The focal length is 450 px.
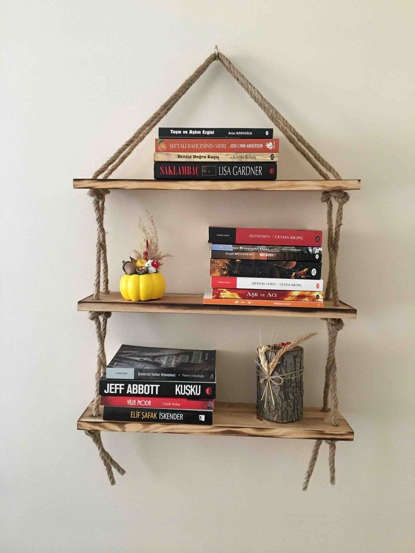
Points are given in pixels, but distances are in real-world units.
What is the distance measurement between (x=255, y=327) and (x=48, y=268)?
66 cm

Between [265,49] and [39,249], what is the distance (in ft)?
2.95

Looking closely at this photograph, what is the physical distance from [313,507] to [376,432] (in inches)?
11.9

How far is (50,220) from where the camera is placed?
4.56ft

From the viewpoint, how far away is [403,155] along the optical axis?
1319 mm

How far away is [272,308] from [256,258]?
0.45 feet

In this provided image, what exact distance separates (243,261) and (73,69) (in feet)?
2.56

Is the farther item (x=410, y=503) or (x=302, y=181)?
(x=410, y=503)

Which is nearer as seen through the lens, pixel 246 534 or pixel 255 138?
pixel 255 138

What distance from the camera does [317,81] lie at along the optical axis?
51.7 inches

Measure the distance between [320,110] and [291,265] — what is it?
1.59 ft

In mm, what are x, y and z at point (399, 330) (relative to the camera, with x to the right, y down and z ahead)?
(573, 162, 1350)

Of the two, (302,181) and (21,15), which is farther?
(21,15)

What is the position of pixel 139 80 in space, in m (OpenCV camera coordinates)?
(-0.20, -0.58, 1.34)

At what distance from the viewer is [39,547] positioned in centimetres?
146

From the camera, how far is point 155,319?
1387mm

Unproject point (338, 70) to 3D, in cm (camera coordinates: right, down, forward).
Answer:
(38, -60, 131)

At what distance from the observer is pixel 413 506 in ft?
4.52

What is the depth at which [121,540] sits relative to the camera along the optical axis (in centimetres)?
144

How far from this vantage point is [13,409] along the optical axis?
1.43 meters

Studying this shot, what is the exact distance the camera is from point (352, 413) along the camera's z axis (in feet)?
4.51
